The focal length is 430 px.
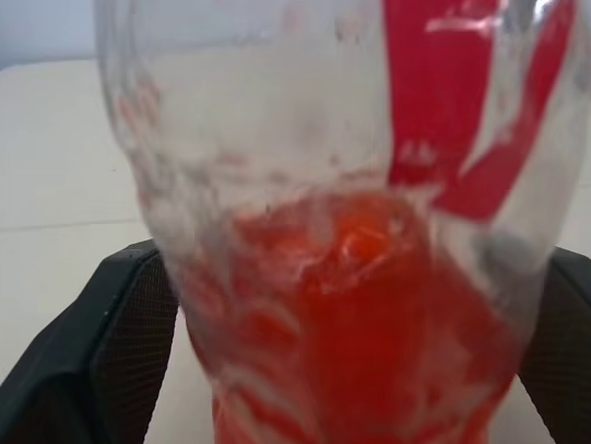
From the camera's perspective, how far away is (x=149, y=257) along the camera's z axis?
0.077 meters

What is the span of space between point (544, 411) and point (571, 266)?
0.026 m

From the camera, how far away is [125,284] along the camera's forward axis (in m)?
0.068

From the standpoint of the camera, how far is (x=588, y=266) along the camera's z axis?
2.95 inches

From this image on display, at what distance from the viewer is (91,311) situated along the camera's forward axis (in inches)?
2.53

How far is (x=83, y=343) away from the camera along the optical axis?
60 millimetres

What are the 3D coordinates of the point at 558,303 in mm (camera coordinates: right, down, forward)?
(45, 14, 73)

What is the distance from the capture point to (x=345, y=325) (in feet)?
0.218

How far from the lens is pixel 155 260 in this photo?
79 millimetres

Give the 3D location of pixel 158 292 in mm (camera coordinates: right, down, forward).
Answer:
(-25, 13, 78)

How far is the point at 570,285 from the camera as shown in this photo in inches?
2.78

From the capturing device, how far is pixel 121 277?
0.070 metres

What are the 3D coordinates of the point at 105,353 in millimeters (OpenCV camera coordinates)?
(-27, 19, 61)
